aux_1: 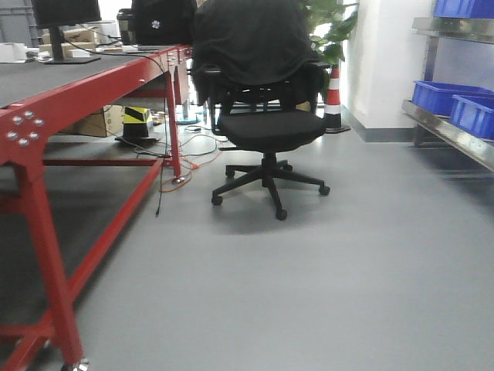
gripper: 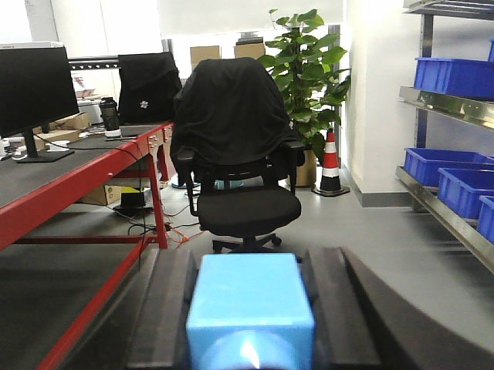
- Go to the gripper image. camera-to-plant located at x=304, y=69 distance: 287 centimetres
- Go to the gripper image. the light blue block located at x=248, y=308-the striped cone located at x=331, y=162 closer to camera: The light blue block
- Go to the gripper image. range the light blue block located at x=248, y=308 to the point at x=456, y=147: 279 centimetres
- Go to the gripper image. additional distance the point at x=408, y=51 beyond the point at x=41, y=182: 103 centimetres
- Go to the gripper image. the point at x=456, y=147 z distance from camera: 251 centimetres
